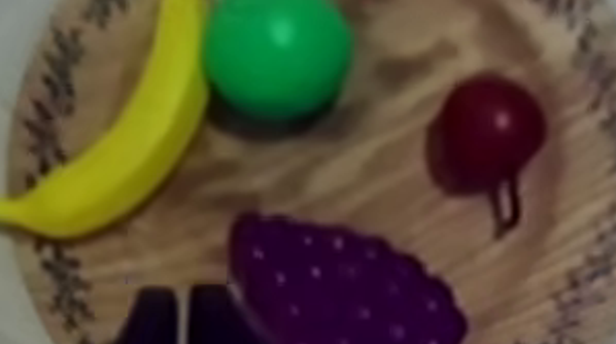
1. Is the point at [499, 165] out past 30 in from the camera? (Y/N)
N
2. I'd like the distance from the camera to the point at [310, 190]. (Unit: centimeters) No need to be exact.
~39 cm
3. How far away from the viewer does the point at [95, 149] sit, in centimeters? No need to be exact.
~36 cm
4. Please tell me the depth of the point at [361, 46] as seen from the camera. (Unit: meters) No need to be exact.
~0.41 m
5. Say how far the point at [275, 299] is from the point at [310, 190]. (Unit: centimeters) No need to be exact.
~7 cm
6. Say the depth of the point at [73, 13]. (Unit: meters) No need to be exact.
~0.41 m
